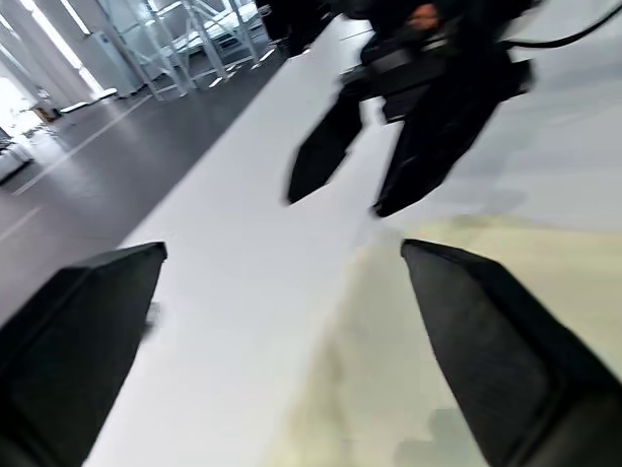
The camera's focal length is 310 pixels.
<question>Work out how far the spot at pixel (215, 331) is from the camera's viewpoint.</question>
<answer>0.262 meters</answer>
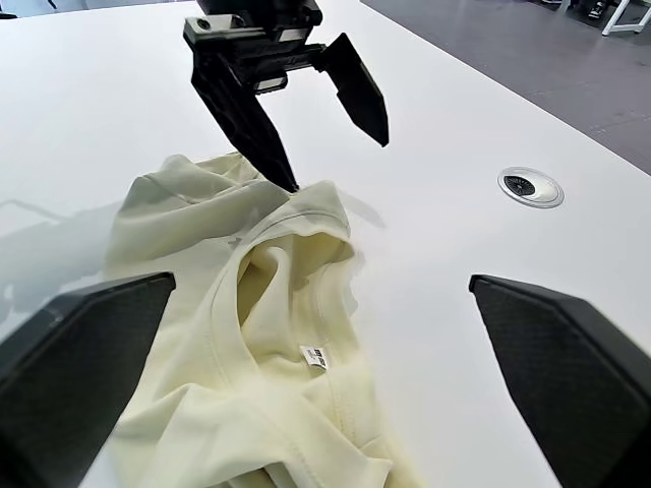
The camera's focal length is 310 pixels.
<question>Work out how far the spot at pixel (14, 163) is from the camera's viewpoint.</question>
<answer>0.277 meters</answer>
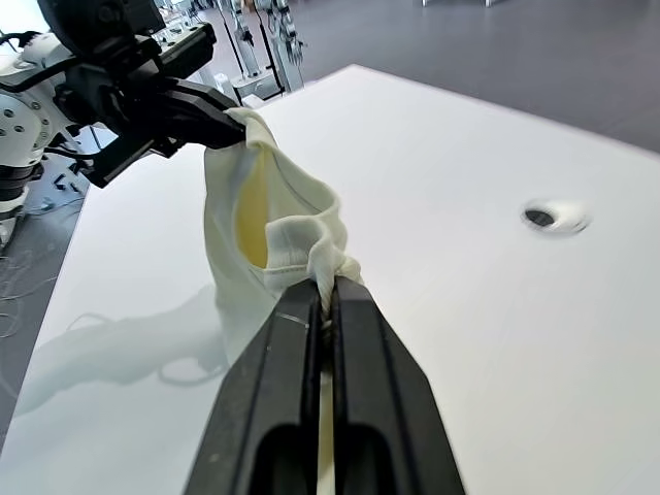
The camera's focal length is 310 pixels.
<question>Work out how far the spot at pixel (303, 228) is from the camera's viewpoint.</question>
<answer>0.099 meters</answer>
